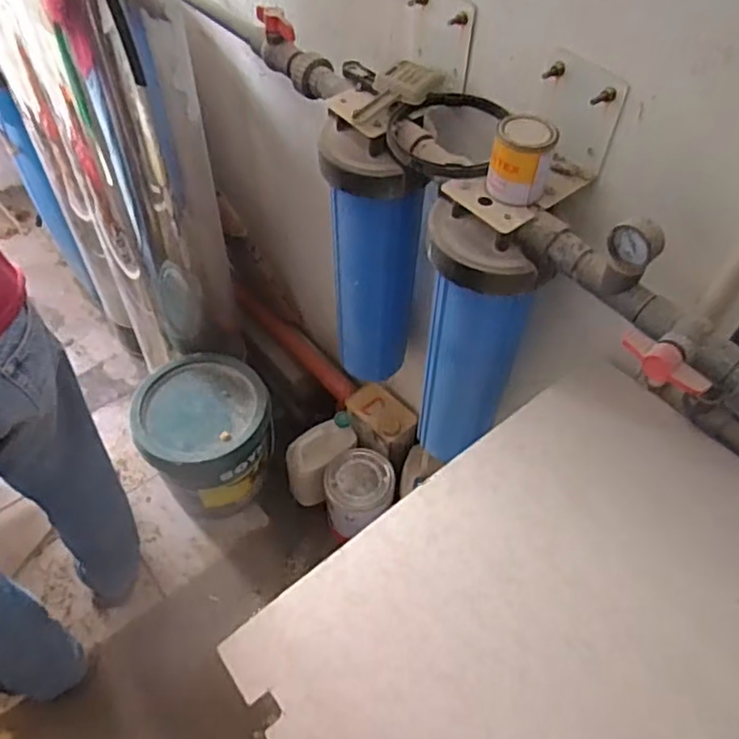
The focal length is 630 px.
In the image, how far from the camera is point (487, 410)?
102.8 centimetres

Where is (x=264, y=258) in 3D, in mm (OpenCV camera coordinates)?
(-294, -312, 1757)

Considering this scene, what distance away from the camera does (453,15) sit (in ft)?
2.744

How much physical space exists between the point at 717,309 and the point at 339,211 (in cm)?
54.9

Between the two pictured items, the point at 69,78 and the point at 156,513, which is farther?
the point at 156,513

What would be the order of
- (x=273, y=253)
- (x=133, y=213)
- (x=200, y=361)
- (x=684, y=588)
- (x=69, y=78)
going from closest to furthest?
(x=684, y=588) < (x=69, y=78) < (x=133, y=213) < (x=200, y=361) < (x=273, y=253)

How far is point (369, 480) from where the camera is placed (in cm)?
148.9

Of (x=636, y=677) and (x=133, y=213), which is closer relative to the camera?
(x=636, y=677)

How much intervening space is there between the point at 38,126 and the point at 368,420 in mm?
1015

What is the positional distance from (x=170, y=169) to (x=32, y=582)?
103.9 centimetres

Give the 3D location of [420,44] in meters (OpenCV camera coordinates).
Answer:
(0.074, -0.472, 0.911)

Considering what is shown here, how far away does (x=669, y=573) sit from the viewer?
0.722 metres

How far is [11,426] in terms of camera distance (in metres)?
0.814

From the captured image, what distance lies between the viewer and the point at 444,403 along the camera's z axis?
1.055 meters

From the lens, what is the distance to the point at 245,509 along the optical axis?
5.075 ft

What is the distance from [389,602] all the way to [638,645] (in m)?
0.275

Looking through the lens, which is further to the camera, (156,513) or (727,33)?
(156,513)

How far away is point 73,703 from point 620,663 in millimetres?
1211

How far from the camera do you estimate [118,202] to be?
128.2 centimetres

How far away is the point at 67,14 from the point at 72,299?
53.64 inches

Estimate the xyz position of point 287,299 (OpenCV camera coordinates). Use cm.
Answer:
(-23.4, -19.9, 178.3)

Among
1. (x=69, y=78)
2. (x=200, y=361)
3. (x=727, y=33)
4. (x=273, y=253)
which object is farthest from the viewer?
(x=273, y=253)

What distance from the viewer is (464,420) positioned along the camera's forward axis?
3.475ft
